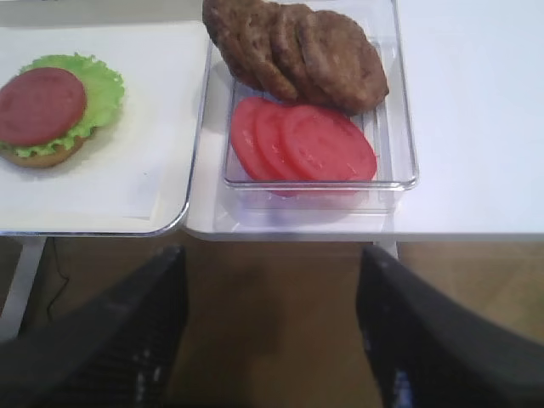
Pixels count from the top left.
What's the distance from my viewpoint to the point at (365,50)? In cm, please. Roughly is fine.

Somewhere near 35 cm.

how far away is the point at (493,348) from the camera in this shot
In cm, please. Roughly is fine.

It's 7 cm away.

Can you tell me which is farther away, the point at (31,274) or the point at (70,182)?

I think the point at (31,274).

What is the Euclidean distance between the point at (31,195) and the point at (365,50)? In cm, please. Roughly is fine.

About 30 cm, straight-line.

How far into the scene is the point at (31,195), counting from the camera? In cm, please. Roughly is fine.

Approximately 34 cm.

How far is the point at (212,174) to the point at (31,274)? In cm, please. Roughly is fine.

About 110 cm.

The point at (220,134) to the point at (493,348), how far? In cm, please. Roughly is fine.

Looks like 32 cm.

